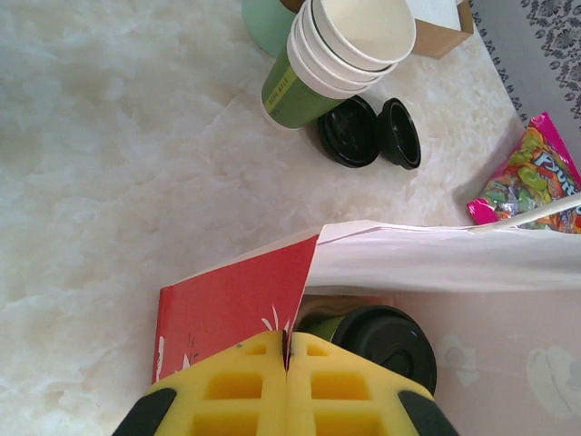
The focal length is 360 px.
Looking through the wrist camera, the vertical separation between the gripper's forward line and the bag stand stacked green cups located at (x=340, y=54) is 67 mm up.
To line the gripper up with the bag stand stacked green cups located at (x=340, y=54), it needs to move 39 mm to the right.
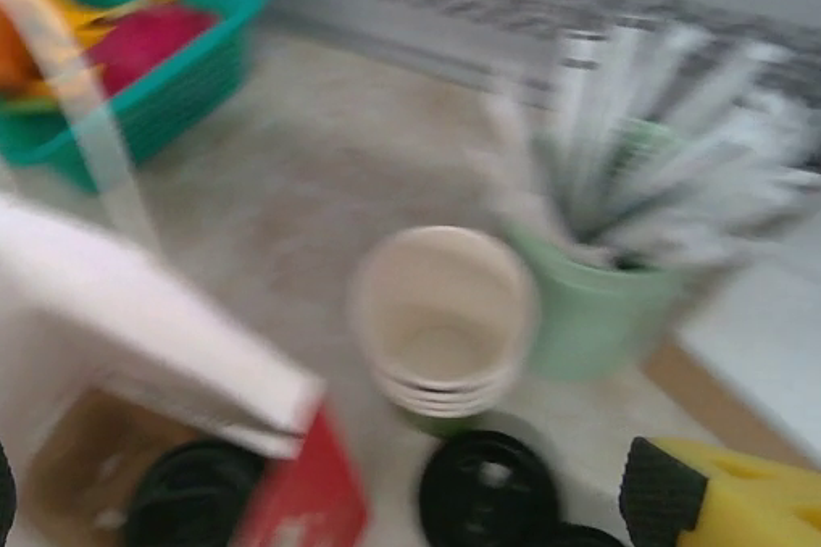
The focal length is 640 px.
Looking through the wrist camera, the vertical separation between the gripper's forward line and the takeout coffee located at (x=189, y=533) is 194 mm down.
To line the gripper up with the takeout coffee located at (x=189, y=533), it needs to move 62 mm to the left.
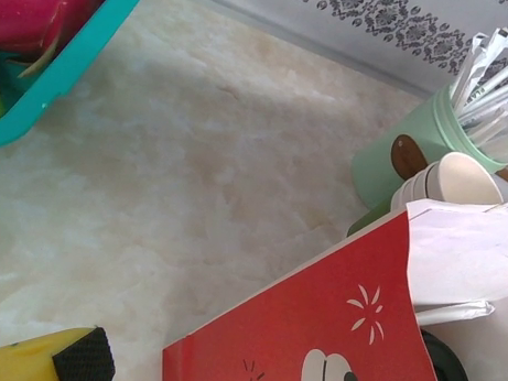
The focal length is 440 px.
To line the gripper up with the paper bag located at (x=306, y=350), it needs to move 7 mm to the left.
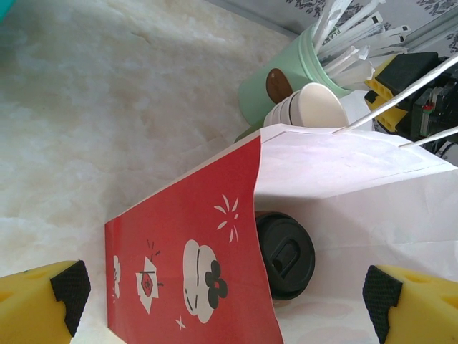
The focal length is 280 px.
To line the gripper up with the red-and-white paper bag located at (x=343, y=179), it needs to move 102 mm to the right.
